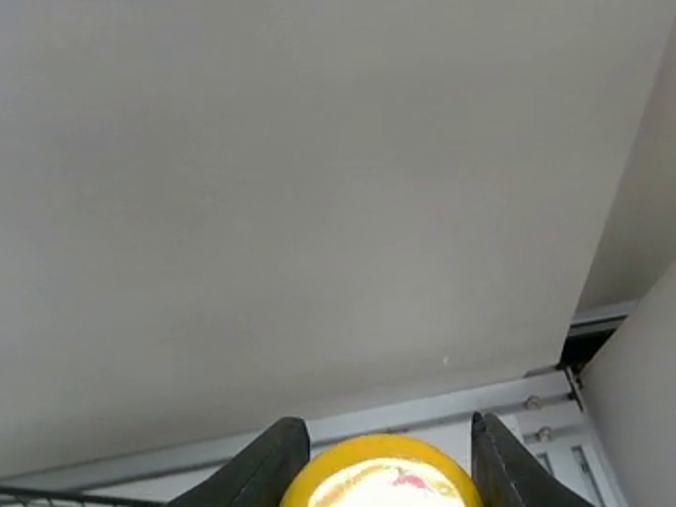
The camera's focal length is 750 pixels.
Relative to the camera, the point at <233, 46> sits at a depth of 0.34 metres.
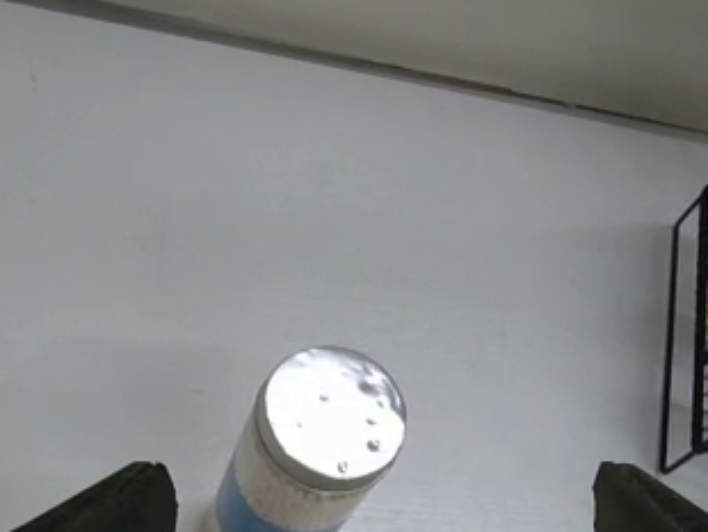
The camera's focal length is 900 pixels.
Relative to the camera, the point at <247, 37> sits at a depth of 0.66 metres.
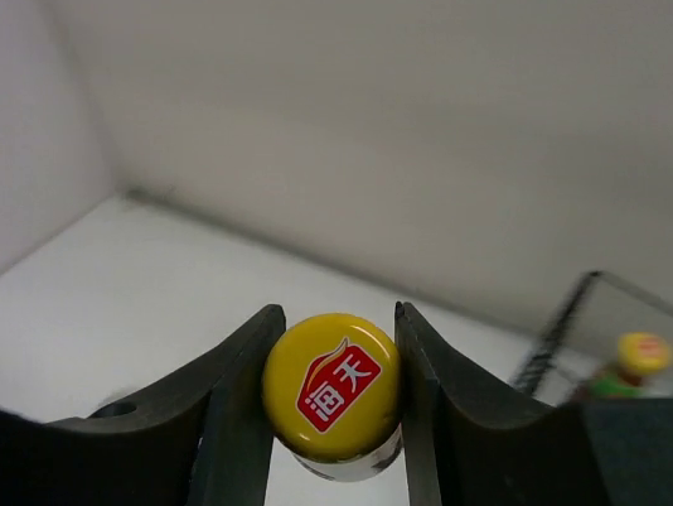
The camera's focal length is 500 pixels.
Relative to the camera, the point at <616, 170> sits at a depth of 0.49 metres.
